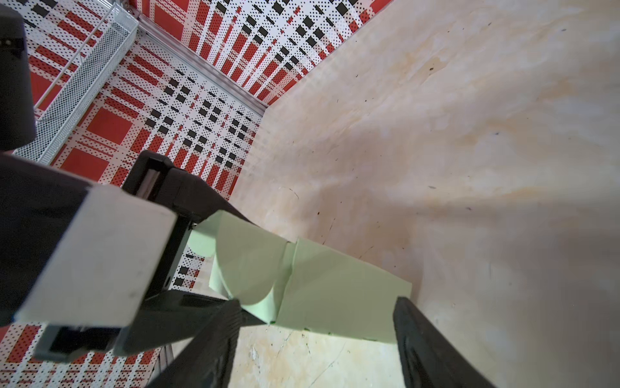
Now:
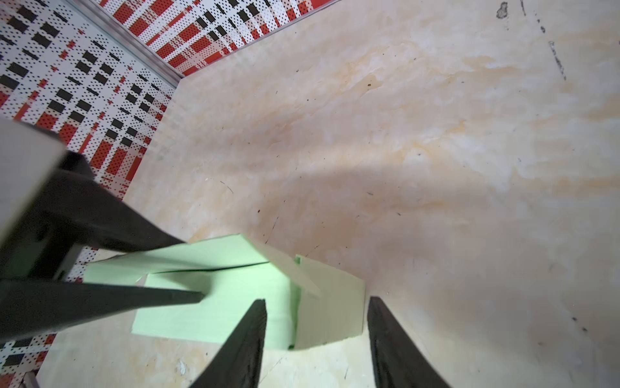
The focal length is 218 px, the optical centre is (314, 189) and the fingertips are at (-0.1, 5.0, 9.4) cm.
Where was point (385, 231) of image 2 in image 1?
[450, 230]
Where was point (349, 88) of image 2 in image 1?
[408, 78]
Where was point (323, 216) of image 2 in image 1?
[378, 215]
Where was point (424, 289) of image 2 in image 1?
[502, 302]
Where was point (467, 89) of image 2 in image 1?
[571, 37]
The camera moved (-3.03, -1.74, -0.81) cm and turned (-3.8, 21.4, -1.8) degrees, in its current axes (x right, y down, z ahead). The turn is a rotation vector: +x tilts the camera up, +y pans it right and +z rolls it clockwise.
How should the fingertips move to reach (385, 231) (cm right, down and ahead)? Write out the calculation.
Match in image 1: (450, 230)
Lens distortion: small
With the camera's turn undone = (450, 230) rotated by (3.8, -21.4, 1.8) degrees = (353, 213)
Parallax in x = 353 - 385 = -32 px
Pixels from centre = 353 - 314 = 39 px
Depth = (focal length · move right - pixels from centre · move ahead) / parallax = (218 · (-3.03) - 39 · (-0.81)) / (-32) = (-660.54 - (-31.59)) / (-32) = -628.95 / (-32) = 19.7 cm
Right of the camera ≈ 6.4 cm
Down from the camera ≈ 3.6 cm
Offset = (right, down, depth) - fingertips = (6.4, 3.6, 19.7) - (-0.1, 5.0, 9.4) = (6.5, -1.4, 10.3) cm
Would the fingertips close on that exact spot? no
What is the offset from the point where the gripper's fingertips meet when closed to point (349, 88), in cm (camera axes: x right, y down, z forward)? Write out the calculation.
Match in image 1: (408, 78)
Lens distortion: small
With the camera's turn undone = (408, 78) rotated by (3.8, -21.4, 1.8) degrees = (326, 71)
Parallax in x = 326 - 349 = -23 px
Pixels from centre = 326 - 314 = 12 px
Depth = (focal length · move right - pixels from centre · move ahead) / parallax = (218 · (-3.03) - 12 · (-0.81)) / (-23) = (-660.54 - (-9.72)) / (-23) = -650.82 / (-23) = 28.3 cm
Right of the camera ≈ 4.6 cm
Down from the camera ≈ -12.2 cm
Offset = (right, down, depth) - fingertips = (4.6, -12.2, 28.3) - (-0.1, 5.0, 9.4) = (4.7, -17.2, 18.9) cm
Would the fingertips close on that exact spot? no
